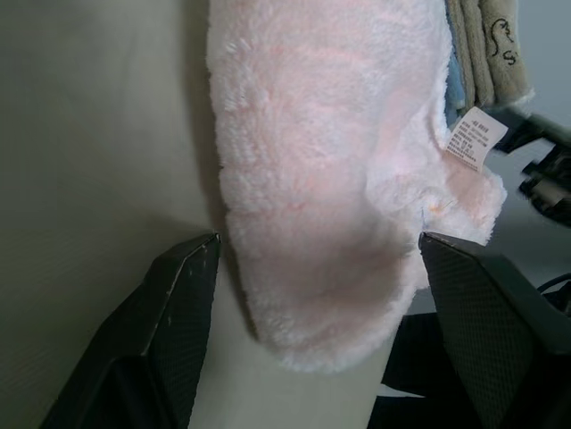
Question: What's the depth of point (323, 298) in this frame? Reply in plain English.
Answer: Measured from the camera, point (323, 298) is 97 mm away.

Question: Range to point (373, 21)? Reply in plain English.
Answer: Point (373, 21) sits 87 mm from the camera.

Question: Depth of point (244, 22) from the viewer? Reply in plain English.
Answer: From where the picture was taken, point (244, 22) is about 79 mm away.

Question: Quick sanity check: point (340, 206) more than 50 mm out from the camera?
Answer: Yep

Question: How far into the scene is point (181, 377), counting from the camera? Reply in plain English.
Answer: From the lens, point (181, 377) is about 72 mm away.

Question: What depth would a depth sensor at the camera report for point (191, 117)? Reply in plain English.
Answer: Point (191, 117) lies at roughly 86 mm from the camera.

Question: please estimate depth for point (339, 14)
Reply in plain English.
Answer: The camera is separated from point (339, 14) by 81 mm.

